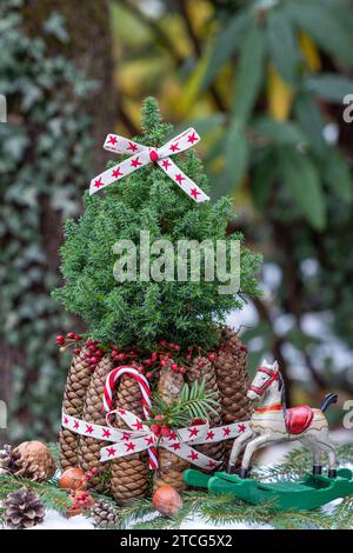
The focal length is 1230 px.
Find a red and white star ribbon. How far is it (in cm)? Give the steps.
Position in the image: (150, 440)
Edge pixels: (62, 424), (244, 431)
Size in the image = √((244 - 62)² + (431 - 424)²) = 182 px
True size ≈ 14.9 cm
Depth = focal length × true size / size in the image = 1230 × 14.9 / 182 = 100.7 cm
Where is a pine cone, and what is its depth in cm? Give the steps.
Position in the image: (232, 381)
Edge pixels: (227, 460), (230, 328)
Size in the image = √((230 - 227)² + (460 - 328)²) = 132 px
True size ≈ 11.3 cm
Depth = focal length × true size / size in the image = 1230 × 11.3 / 132 = 105.3 cm
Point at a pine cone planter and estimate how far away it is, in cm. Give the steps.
Position in the image: (128, 399)
Edge pixels: (62, 458), (246, 371)
Size in the image = √((246 - 62)² + (458 - 371)²) = 204 px
True size ≈ 17.1 cm
Depth = focal length × true size / size in the image = 1230 × 17.1 / 204 = 103.1 cm
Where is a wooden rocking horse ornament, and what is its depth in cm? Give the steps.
Position in the image: (282, 422)
Edge pixels: (247, 397), (334, 454)
Size in the image = √((334 - 247)² + (454 - 397)²) = 104 px
True size ≈ 8.6 cm
Depth = focal length × true size / size in the image = 1230 × 8.6 / 104 = 101.7 cm
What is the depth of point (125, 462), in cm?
101.4
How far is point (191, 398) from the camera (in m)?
0.99
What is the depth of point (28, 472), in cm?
104.2
